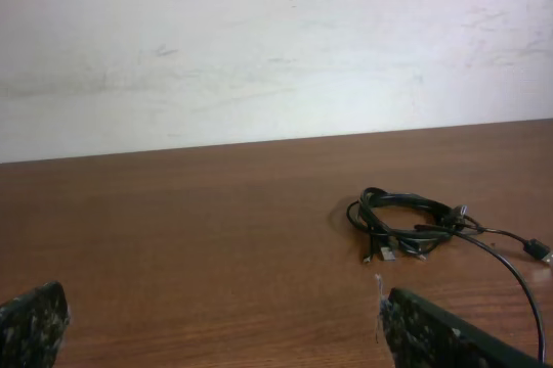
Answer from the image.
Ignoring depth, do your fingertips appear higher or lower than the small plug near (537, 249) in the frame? Lower.
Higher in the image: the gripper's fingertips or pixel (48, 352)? The gripper's fingertips.
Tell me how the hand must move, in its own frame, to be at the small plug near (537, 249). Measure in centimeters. Right: 30.3 cm, down: 13.0 cm and forward: 19.5 cm.
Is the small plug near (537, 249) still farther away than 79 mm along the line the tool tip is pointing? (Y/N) Y.
